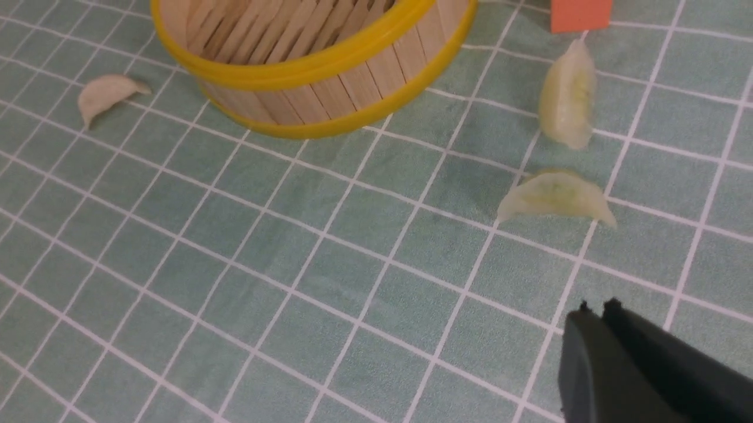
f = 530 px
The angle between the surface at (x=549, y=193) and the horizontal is 65°.
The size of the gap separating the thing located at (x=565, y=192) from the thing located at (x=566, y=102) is 0.031m.
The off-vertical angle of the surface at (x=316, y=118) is 3°.
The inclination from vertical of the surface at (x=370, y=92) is 1°.
